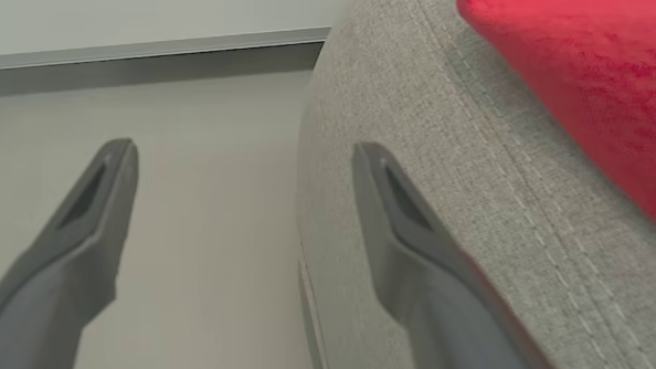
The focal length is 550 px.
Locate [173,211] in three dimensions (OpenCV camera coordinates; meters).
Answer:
(-0.154, 0.029, 0.540)

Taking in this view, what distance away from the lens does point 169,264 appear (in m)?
0.505

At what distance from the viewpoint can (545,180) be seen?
178mm

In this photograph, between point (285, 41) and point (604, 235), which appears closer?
point (604, 235)

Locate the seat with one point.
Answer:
[511,290]

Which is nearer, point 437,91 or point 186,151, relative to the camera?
point 437,91

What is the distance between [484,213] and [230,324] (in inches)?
13.40

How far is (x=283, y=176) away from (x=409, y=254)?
19.56 inches

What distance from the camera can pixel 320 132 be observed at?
0.294 meters

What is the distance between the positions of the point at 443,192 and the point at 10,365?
158 mm

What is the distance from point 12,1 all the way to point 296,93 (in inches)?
13.28

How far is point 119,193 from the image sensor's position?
0.305 feet

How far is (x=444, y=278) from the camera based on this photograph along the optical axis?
82 mm

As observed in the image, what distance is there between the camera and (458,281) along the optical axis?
0.267 ft

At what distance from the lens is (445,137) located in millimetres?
205

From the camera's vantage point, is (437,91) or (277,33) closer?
(437,91)

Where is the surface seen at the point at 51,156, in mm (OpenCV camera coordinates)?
(-307, -28, 567)

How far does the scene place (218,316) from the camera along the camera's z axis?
481mm
